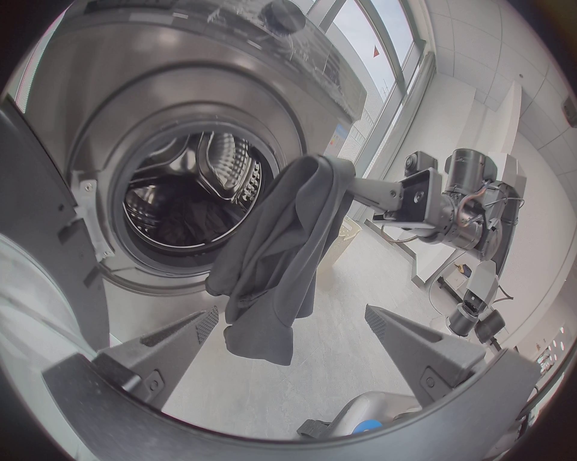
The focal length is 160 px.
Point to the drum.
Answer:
(235, 161)

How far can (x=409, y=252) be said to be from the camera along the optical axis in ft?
7.149

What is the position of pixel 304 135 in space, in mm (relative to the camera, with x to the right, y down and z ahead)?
(31, -185, 273)

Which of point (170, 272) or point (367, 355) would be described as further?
point (367, 355)

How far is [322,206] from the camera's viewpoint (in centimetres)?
12.8

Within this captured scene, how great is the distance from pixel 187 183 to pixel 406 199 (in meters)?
0.567

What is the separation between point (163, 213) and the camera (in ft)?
1.439

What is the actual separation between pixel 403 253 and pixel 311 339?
2.370 m

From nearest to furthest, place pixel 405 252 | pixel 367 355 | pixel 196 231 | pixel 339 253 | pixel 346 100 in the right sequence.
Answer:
1. pixel 346 100
2. pixel 196 231
3. pixel 367 355
4. pixel 339 253
5. pixel 405 252

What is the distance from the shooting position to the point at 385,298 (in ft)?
3.385

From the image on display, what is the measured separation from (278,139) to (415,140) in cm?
240.6

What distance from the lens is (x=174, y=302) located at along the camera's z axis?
1.039ft

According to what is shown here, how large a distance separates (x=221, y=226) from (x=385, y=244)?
234.5 centimetres

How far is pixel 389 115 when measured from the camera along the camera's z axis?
1.446 metres

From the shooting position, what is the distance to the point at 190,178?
0.450 m

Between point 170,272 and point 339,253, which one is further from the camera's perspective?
point 339,253

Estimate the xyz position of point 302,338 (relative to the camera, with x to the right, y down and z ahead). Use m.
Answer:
(0.061, 0.466, 0.587)

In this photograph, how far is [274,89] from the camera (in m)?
0.180
